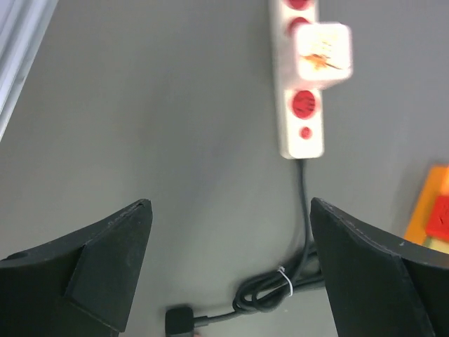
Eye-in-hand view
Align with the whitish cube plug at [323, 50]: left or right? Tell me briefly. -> Right!
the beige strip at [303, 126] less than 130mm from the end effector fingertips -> No
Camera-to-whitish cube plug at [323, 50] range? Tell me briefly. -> 279mm or so.
